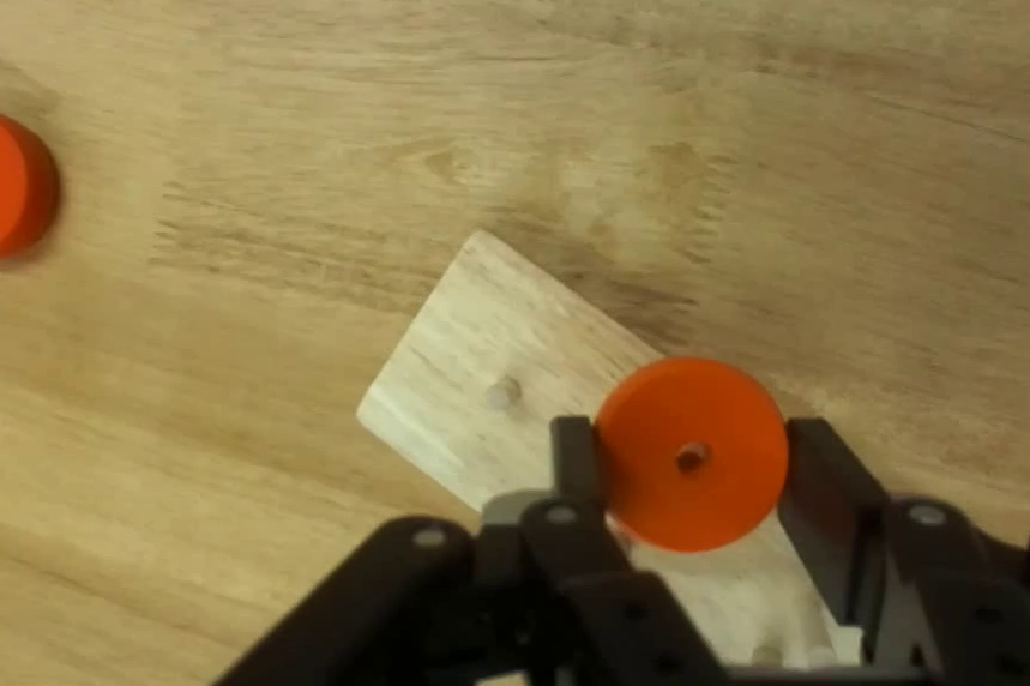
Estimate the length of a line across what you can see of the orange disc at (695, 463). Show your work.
Real span ≈ 3.7 cm
Opposite edges: (681, 357), (707, 551)
Span in the image = √((707 - 681)² + (551 - 357)²) = 196 px
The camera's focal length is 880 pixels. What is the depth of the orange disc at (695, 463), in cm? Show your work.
Distance from the camera = focal length × real span / span in the image = 880 × 3.7 / 196 = 16.6 cm
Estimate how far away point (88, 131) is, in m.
0.226
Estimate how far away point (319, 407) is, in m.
0.220
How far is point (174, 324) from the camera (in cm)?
22.5
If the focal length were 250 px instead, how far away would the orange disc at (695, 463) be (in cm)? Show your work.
Distance from the camera = focal length × real span / span in the image = 250 × 3.7 / 196 = 4.7 cm
